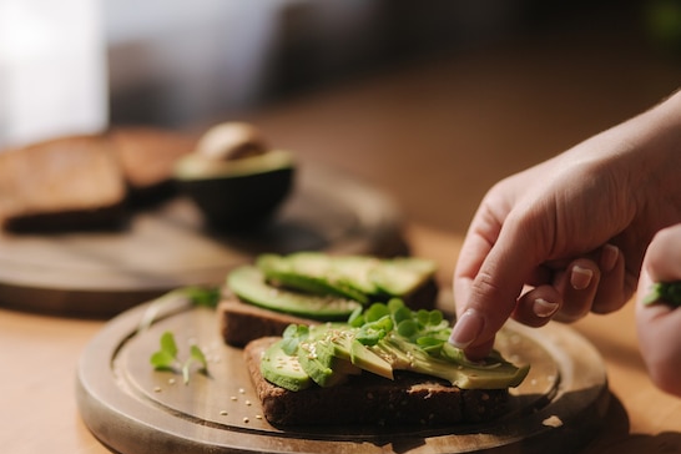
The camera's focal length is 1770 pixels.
camera to the avocado half at pixel [237, 186] longer than camera to the dark rye bread slice at pixel [372, 399]?
a. No b. Yes
b
please estimate depth for the spot at [484, 338]
a. 83cm b. 50cm
a
Distance of the blurred bread slice at pixel [55, 186] from the lens?
a. 244cm b. 115cm c. 1088cm d. 515cm
b
Along the viewing direction, how far away is the spot at [95, 248]?
a. 40cm b. 109cm c. 66cm
b
How much distance separates the camera from the spot at [277, 175]?
a. 110cm b. 239cm
a
Work out how far the spot at [26, 291] is from the camera's viewpoint.
a. 70cm b. 216cm c. 148cm d. 102cm
d
How far is the dark rye bread slice at pixel [372, 399] away from the avocado half at pixel [237, 186]?
a. 30cm b. 63cm c. 43cm d. 20cm
a
